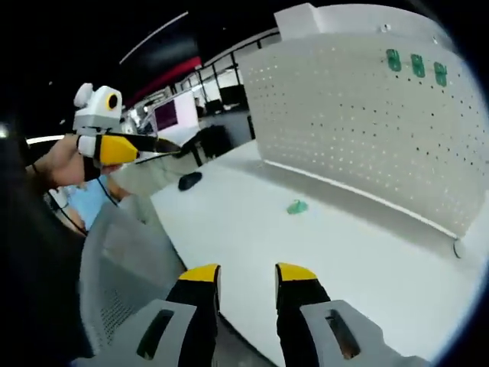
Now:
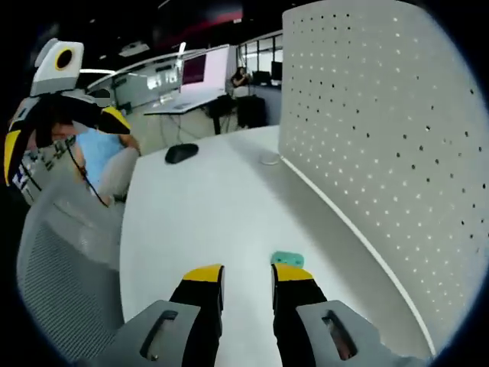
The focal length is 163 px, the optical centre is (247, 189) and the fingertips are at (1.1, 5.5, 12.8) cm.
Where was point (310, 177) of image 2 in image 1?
[298, 166]
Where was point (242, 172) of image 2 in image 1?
[244, 178]
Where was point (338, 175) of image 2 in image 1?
[320, 158]
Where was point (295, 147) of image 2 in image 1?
[275, 150]
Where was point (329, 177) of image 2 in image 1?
[316, 161]
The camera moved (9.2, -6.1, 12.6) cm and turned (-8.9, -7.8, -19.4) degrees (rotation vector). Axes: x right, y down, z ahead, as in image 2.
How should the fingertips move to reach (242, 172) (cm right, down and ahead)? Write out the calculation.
Same point in image 1: (244, 178)
Lens distortion: small
Without the rotation = (244, 178) rotated by (8.9, 7.8, 19.4) degrees = (274, 156)
Disparity in x = 274 − 242 = 32 px
Pixels from centre = 274 − 247 = 27 px
Depth = (focal length × move right − pixels from centre × move ahead) / disparity = (163 × 9.2 − 27 × 12.6) / 32 = (1499.6 − 340.2) / 32 = 1159.4 / 32 = 36.2 cm
Right of the camera = (x − centre x) × depth / focal length = (242 − 247) × 36.2 / 163 = -1.1 cm
Down from the camera = (y − centre y) × depth / focal length = (172 − 189) × 36.2 / 163 = -3.8 cm
Offset = (right, down, depth) − fingertips = (-1.1, -3.8, 36.2) − (1.1, 5.5, 12.8) = (-2.2, -9.3, 23.4) cm
Would closing now pinch that exact spot? no
